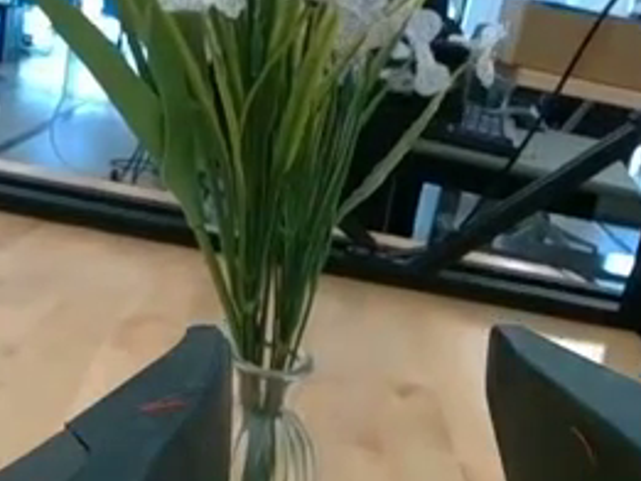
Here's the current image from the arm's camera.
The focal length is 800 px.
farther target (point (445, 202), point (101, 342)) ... point (445, 202)
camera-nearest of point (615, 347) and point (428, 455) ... point (428, 455)
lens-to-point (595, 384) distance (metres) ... 0.087
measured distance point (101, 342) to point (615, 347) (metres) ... 0.472
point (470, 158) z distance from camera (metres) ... 1.212
